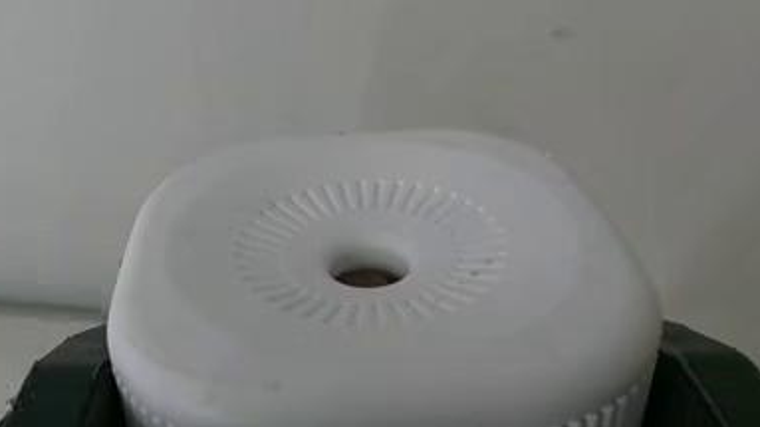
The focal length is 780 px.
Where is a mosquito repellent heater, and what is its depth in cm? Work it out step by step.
Location: (385, 340)
Opposite edges: (127, 418), (646, 394)
Apparent size = sqrt((646 - 127)**2 + (418 - 394)**2) = 520 px
Physical size ~ 5.0 cm
Depth = focal length * physical size / apparent size = 780 * 5.0 / 520 = 7.5 cm
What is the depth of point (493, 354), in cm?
6.9
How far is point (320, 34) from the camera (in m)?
0.198
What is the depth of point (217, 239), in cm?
8.8
